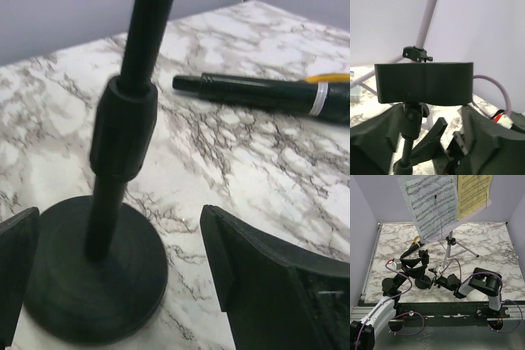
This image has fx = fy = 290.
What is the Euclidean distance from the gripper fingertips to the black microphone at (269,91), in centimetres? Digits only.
27.3
